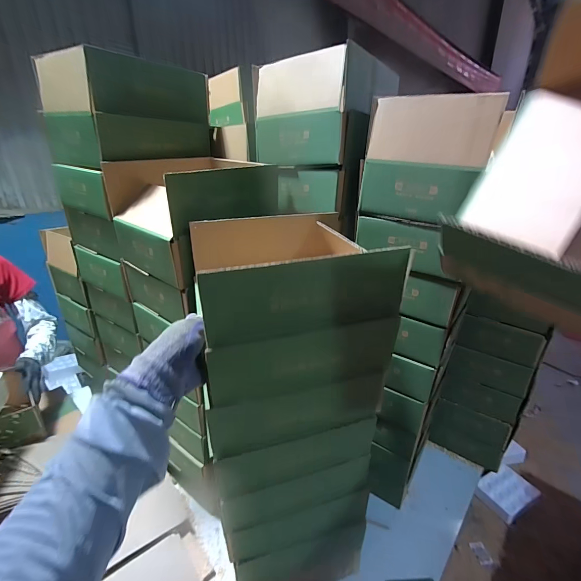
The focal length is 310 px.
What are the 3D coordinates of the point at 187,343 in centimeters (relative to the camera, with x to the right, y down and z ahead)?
(-10.7, 5.5, 31.9)

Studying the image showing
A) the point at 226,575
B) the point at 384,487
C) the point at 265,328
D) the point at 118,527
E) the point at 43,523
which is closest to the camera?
the point at 43,523

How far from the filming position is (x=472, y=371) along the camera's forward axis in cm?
81.9

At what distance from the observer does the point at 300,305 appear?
346 mm

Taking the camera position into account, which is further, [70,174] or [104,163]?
[70,174]

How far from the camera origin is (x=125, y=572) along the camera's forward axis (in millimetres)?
609

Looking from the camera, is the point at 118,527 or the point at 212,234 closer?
the point at 118,527

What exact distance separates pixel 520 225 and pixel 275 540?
1.959 ft

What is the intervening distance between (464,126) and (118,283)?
2.258 ft

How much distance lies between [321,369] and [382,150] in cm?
36.9

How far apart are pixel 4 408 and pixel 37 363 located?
0.212 m

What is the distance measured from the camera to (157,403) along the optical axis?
280 millimetres

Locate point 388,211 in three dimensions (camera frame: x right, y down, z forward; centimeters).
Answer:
(17.0, -13.8, 53.5)

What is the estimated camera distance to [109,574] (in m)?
0.597

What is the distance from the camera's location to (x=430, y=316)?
56.3cm

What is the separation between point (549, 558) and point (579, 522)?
0.801ft

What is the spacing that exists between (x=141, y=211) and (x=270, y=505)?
0.552m

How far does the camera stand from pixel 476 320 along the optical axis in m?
0.761

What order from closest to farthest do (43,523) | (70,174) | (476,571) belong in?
(43,523), (70,174), (476,571)

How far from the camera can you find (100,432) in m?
0.253

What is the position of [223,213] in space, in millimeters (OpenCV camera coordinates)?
(-114, -131, 522)

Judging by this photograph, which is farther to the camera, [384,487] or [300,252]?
[384,487]

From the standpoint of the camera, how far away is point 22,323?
105.5 cm
